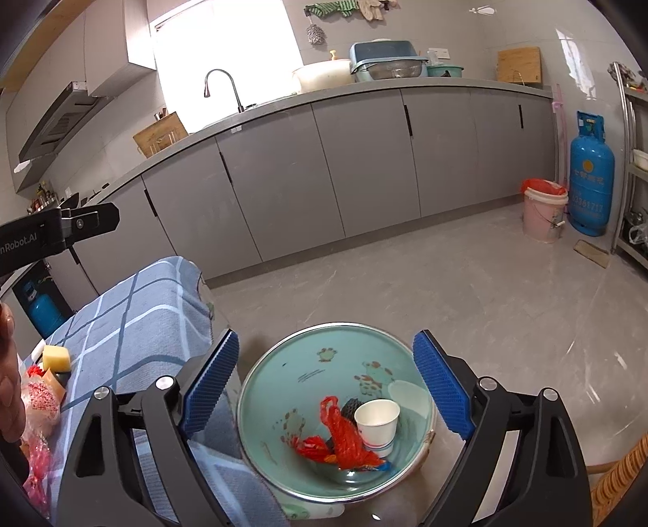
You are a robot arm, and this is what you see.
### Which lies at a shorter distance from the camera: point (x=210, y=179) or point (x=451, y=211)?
point (x=210, y=179)

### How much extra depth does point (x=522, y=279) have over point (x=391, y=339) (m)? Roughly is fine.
roughly 0.48 meters

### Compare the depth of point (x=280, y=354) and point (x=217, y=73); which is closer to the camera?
point (x=280, y=354)

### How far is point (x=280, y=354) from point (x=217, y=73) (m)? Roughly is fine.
roughly 1.52 meters

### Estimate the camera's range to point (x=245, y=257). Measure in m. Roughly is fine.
roughly 1.19 meters

